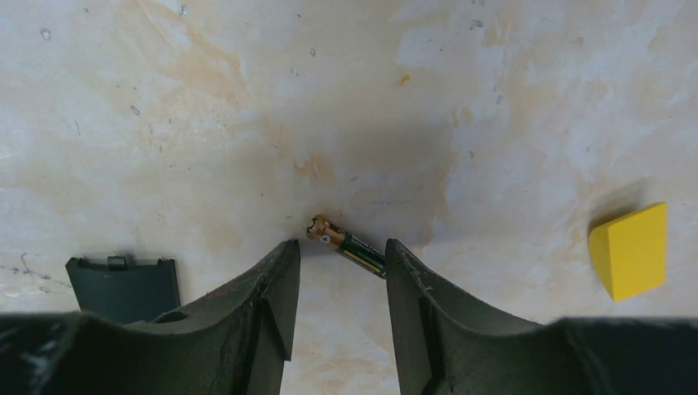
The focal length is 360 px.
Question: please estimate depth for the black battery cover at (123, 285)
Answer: That's 142 millimetres.

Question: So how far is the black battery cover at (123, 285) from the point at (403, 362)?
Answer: Estimated: 115 millimetres.

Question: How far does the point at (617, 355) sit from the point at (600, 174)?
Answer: About 150 millimetres.

